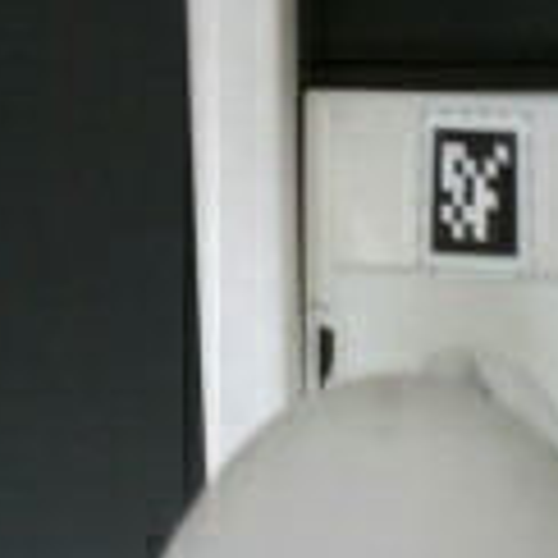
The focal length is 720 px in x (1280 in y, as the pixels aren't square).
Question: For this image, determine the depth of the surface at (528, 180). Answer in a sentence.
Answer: The depth is 16.5 cm.

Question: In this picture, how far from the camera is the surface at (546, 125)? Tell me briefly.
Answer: Depth: 16.8 cm.

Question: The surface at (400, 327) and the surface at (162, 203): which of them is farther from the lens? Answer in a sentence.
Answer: It's the surface at (162, 203).

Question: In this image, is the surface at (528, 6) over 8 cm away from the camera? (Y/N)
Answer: Y.

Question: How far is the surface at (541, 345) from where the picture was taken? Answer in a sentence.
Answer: It's about 12.4 cm away.

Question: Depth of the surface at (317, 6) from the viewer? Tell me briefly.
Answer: Somewhere near 18.8 cm.

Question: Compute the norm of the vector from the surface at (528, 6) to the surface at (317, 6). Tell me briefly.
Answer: Estimated: 5.3 cm.

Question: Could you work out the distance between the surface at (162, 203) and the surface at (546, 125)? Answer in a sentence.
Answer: I get 10.1 cm.

